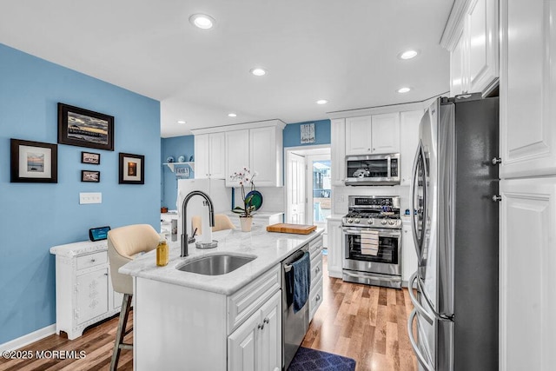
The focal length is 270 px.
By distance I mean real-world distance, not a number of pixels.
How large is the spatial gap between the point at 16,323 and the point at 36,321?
148mm

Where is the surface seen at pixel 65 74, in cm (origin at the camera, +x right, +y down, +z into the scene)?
(-215, -113, 269)

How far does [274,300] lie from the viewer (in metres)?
1.71

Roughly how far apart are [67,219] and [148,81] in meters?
1.70

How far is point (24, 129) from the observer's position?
241 centimetres

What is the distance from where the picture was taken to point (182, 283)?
1314mm

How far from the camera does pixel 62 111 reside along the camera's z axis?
265 cm

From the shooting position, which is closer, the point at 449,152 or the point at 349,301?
the point at 449,152

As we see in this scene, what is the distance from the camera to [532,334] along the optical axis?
31.9 inches

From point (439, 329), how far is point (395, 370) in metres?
1.07

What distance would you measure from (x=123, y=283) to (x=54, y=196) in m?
1.48

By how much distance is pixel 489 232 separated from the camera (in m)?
1.16

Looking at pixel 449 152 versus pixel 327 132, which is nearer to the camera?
pixel 449 152

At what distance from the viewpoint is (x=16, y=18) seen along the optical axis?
1.92m

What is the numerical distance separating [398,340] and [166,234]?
3305 mm

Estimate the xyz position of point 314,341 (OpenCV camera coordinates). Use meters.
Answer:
(0.34, 1.43, 2.43)

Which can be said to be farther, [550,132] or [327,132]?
[327,132]

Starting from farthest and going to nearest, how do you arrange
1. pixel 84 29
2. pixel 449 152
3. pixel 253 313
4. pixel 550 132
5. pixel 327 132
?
pixel 327 132, pixel 84 29, pixel 253 313, pixel 449 152, pixel 550 132

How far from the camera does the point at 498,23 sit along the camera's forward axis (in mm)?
1187

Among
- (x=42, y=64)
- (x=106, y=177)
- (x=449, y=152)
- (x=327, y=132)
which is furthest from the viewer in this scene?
(x=327, y=132)

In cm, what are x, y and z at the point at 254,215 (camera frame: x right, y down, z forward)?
(-45, 55, 495)

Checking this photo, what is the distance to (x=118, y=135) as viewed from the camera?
323cm

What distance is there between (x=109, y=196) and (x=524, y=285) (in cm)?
359
